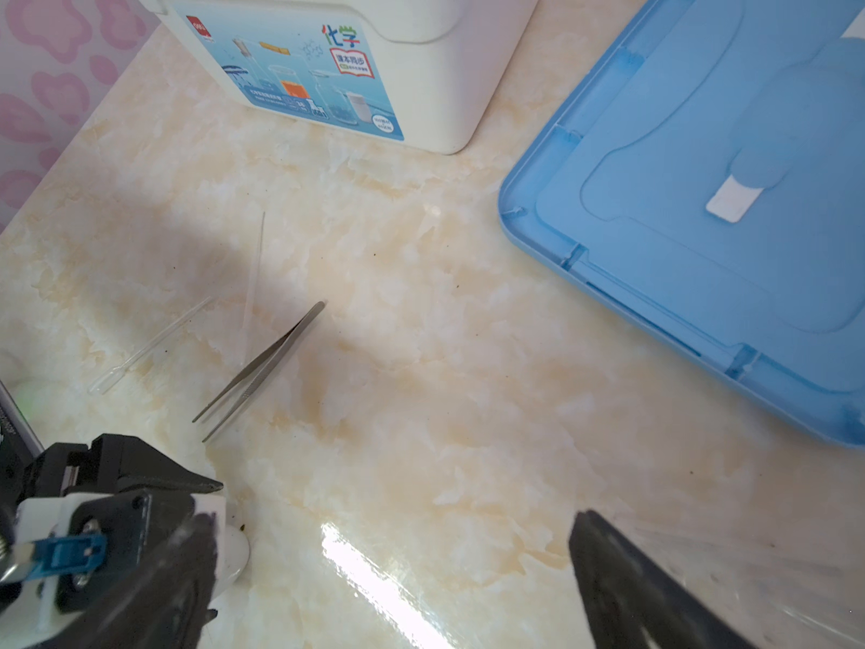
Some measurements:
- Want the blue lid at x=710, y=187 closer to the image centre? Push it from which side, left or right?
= right
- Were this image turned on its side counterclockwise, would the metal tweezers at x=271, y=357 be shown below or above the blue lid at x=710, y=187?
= below
